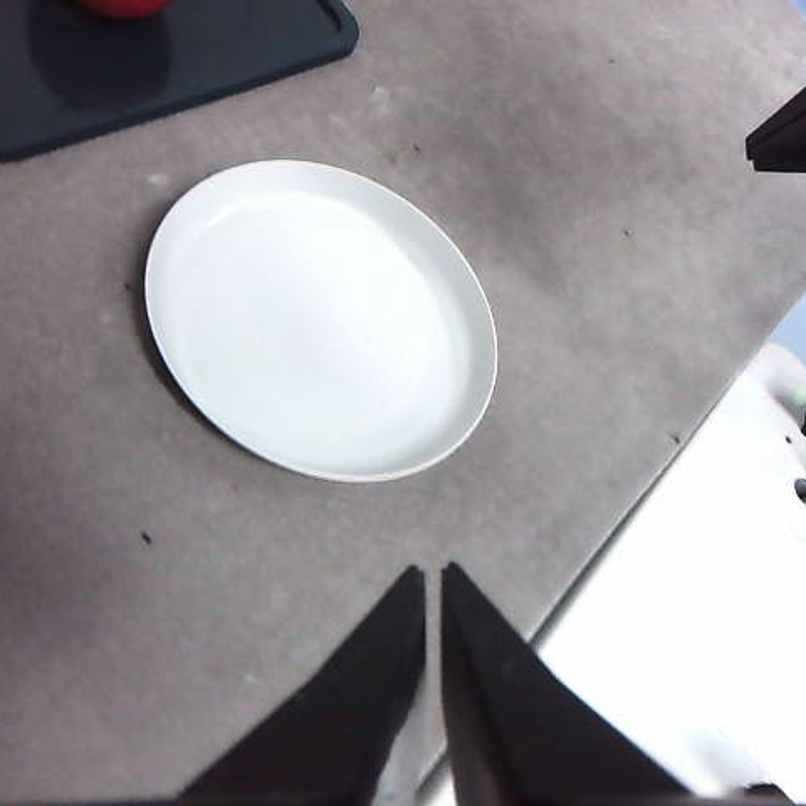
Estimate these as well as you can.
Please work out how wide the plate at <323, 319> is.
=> 190 mm.
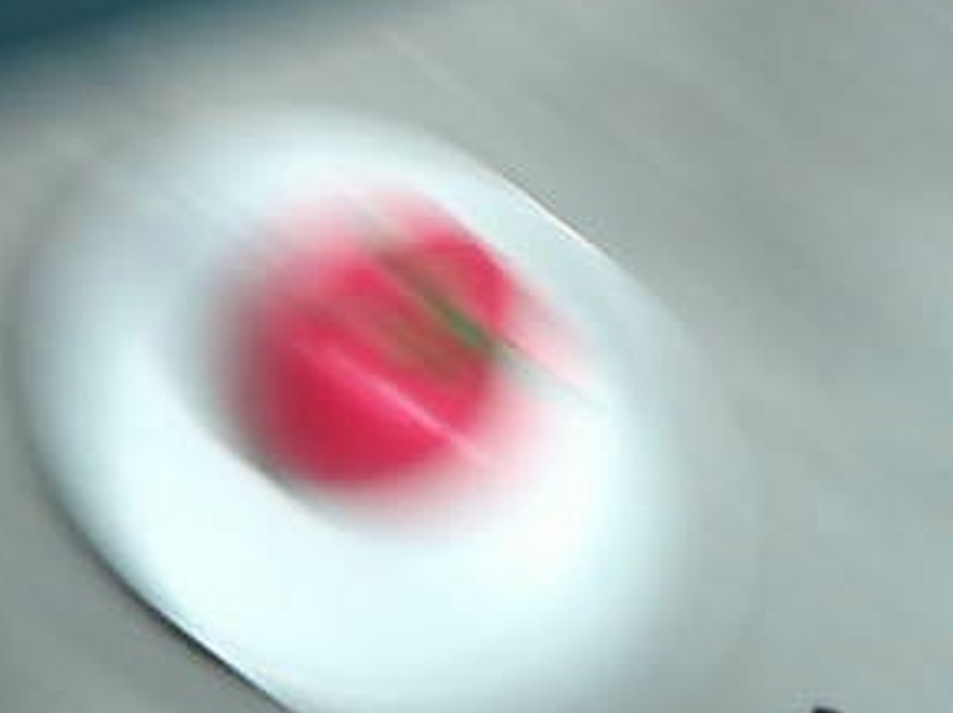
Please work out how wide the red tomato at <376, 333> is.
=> 74 mm.
